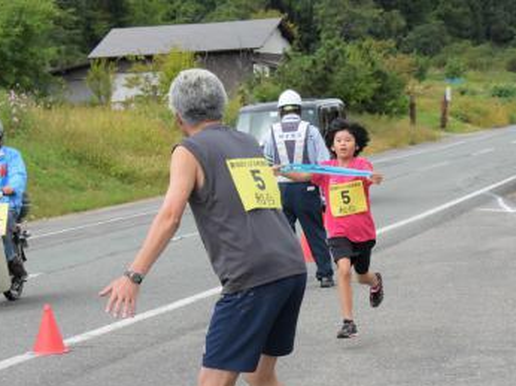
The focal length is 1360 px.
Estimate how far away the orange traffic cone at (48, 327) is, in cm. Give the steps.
Edge pixels: (44, 305), (62, 353)
Actual size ≈ 38.4 cm
Size in pixels = sqrt((62 - 44)^2 + (353 - 305)^2) = 51 px
Depth = focal length * actual size / size in pixels = 1360 * 38.4 / 51 = 1024.0 cm
